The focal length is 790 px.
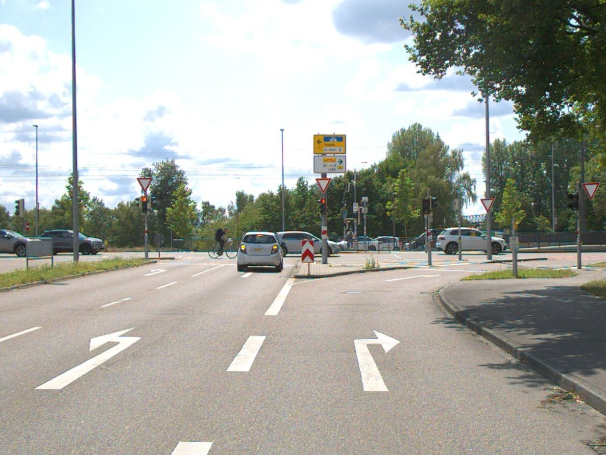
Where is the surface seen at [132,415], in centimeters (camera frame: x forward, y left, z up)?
(667, 142, -150)

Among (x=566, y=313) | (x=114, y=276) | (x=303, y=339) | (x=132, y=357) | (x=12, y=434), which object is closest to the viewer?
(x=12, y=434)

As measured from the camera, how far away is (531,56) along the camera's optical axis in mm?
13717

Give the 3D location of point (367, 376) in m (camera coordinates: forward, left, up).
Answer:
(8.48, -0.69, -1.52)

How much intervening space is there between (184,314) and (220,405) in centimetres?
767

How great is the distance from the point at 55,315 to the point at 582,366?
950 cm

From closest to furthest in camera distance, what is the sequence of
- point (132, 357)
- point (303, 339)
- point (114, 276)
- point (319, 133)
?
point (132, 357) → point (303, 339) → point (114, 276) → point (319, 133)

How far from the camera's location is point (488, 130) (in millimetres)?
42334

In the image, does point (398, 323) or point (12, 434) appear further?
point (398, 323)

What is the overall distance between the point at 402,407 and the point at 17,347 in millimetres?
5572

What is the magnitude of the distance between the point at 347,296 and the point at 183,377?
35.7 ft

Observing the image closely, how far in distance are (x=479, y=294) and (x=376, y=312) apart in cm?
312

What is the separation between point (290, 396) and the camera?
24.6 feet

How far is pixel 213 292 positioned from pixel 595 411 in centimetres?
1401

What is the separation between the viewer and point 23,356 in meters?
9.66

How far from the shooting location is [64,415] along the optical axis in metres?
6.57

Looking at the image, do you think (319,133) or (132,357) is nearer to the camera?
(132,357)

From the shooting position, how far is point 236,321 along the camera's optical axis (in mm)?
13486

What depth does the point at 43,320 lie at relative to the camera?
13.5 meters

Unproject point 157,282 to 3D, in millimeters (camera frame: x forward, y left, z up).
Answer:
(23892, 4349, -1564)

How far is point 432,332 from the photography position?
40.2 feet

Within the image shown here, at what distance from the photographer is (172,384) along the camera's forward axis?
26.2ft

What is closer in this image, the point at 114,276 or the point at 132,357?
the point at 132,357
